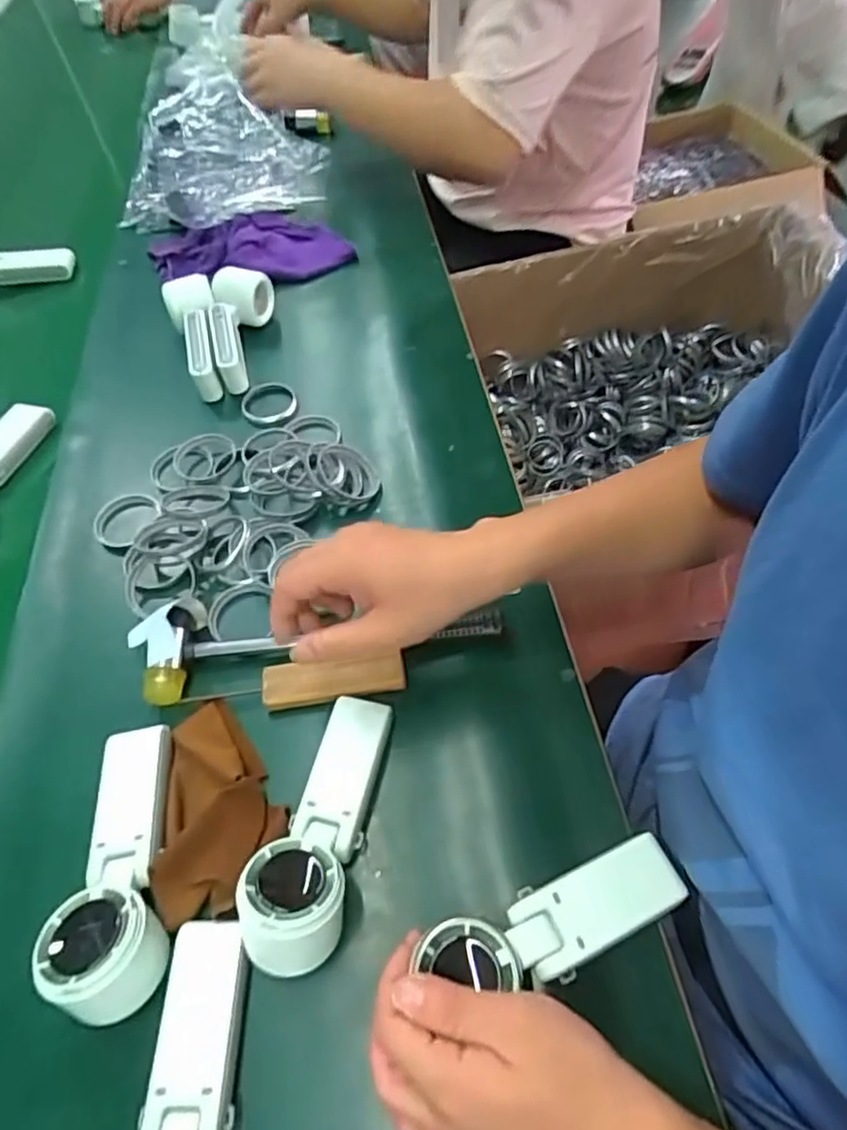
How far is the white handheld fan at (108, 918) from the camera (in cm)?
38.4
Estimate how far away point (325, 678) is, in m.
0.460
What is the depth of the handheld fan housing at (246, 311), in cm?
68.7
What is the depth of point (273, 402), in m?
0.649
